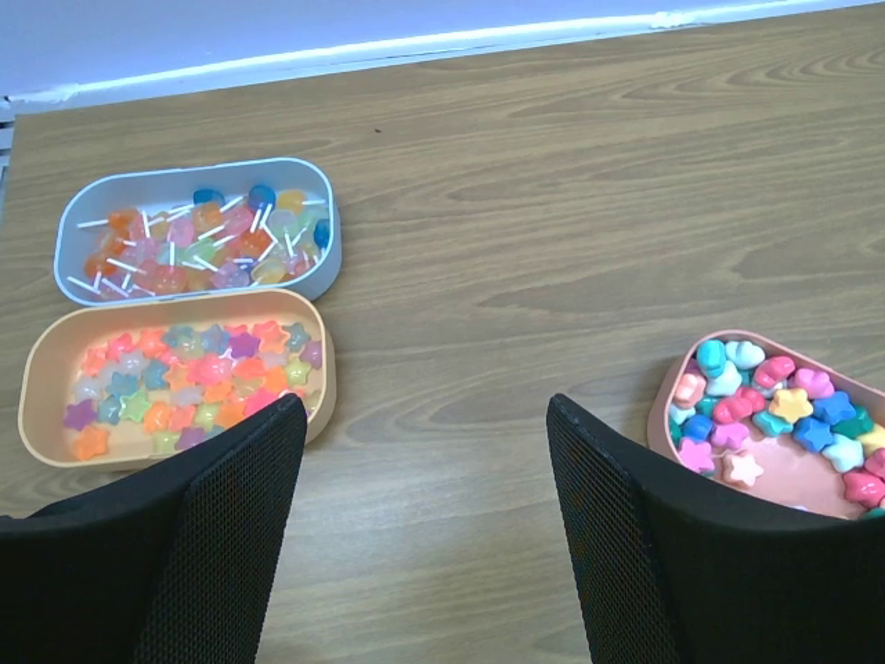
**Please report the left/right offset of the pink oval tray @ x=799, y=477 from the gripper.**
23.4 centimeters to the right

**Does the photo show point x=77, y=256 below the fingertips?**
No

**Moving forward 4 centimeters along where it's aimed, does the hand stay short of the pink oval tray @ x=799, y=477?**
Yes

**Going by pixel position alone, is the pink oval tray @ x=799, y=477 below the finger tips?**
Yes

